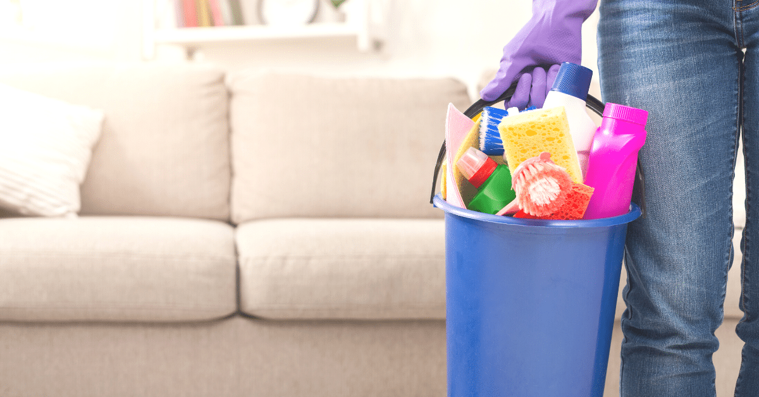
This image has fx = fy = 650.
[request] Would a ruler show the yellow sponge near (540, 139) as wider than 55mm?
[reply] yes
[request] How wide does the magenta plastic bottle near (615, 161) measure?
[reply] about 6.5cm
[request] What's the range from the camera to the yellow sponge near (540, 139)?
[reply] about 84.8cm
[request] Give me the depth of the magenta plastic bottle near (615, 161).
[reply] about 89.4cm
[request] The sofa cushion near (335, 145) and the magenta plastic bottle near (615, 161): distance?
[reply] about 120.1cm
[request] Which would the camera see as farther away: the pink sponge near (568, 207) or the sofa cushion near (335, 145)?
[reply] the sofa cushion
